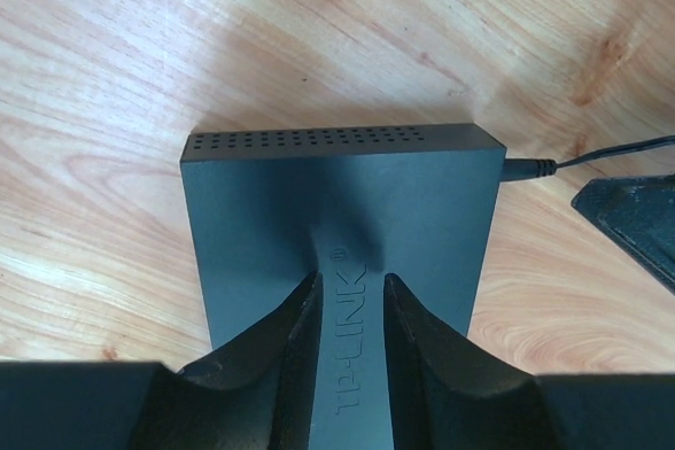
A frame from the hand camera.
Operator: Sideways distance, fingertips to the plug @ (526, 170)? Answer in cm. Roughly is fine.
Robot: right: 6
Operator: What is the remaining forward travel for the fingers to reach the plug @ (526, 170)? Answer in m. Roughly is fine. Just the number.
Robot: 0.04
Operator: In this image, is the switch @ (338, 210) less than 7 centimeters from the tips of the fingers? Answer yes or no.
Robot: Yes
